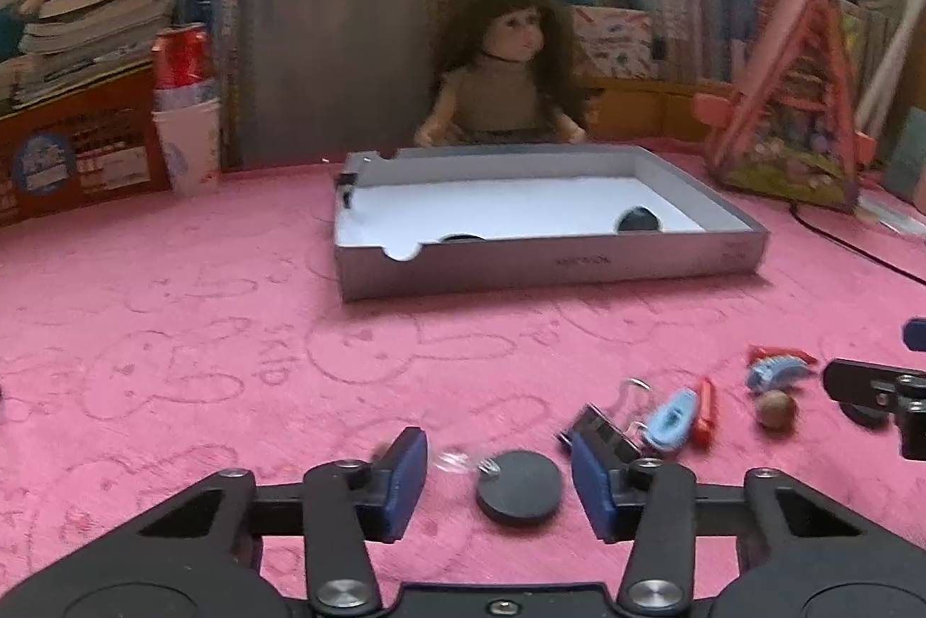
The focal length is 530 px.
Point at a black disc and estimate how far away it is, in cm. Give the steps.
Pixel: (519, 483)
Edges: (477, 488), (562, 488)
Apparent size = 562 − 477 = 85 px
Physical size ≈ 3.2 cm
Distance from the camera = focal length × physical size / apparent size = 530 × 3.2 / 85 = 20.0 cm
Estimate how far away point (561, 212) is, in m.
0.451
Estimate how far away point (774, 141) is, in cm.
51.7
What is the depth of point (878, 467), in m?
0.203
